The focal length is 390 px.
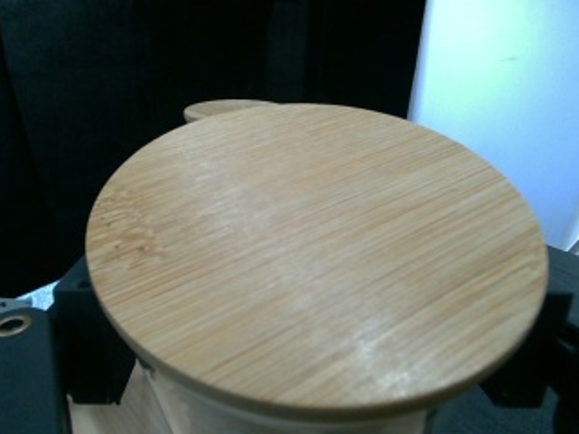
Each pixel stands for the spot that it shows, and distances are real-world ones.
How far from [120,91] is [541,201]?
1.608 m

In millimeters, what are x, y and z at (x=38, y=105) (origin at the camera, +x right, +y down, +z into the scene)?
(-679, -302, 1004)

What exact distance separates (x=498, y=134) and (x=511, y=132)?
0.151 feet

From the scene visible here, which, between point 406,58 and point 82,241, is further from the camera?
point 406,58

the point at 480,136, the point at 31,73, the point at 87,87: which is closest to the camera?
the point at 31,73

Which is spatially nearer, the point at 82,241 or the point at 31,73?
the point at 31,73

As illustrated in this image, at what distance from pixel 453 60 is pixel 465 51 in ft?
0.180

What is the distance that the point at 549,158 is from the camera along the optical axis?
1559 mm

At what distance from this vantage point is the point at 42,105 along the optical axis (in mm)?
1011

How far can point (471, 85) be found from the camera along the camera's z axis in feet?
5.405

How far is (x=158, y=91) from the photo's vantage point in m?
1.228

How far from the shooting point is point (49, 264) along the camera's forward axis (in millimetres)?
1181

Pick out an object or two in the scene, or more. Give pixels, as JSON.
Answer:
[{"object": "lid", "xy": [319, 252]}]

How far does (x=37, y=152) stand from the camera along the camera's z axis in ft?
3.421

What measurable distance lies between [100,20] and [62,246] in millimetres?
687

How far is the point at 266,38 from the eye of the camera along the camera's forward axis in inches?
56.52

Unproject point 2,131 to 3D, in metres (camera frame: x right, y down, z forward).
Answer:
(-0.753, -0.226, 0.964)

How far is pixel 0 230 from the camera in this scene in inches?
41.15
